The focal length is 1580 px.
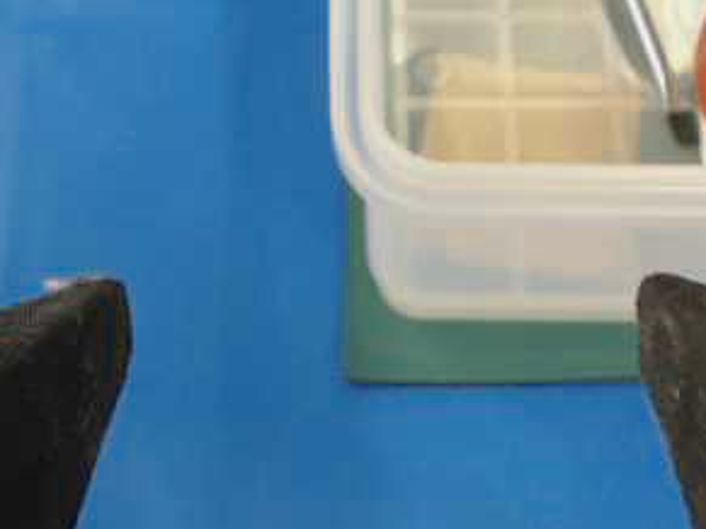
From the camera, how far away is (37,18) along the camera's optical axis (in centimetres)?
38.5

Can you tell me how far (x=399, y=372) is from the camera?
34.4 cm

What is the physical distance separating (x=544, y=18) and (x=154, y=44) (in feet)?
0.31

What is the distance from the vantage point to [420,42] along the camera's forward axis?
38.1 centimetres

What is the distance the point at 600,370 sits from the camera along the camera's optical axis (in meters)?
0.34

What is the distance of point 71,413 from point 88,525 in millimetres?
195

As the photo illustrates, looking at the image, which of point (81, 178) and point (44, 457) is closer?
point (44, 457)

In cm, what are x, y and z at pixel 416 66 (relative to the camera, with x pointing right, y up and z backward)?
(1.5, 4.8, -37.8)

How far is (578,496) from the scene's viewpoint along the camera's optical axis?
333 millimetres

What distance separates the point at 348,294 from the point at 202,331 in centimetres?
3.3

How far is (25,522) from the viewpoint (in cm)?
13.5

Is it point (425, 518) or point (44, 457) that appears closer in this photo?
point (44, 457)

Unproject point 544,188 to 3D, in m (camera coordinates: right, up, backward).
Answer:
(0.034, 0.013, -0.276)

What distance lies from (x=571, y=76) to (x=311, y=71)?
6.2 cm

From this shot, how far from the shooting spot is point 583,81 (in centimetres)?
37.6

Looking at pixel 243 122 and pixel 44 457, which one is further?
pixel 243 122

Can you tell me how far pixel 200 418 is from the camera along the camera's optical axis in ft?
1.12

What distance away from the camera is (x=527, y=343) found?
0.35 meters

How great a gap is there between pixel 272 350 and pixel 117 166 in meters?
0.06

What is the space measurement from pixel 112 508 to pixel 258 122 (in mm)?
97

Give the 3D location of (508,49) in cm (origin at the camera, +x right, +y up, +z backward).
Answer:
(3.8, 5.2, -38.0)
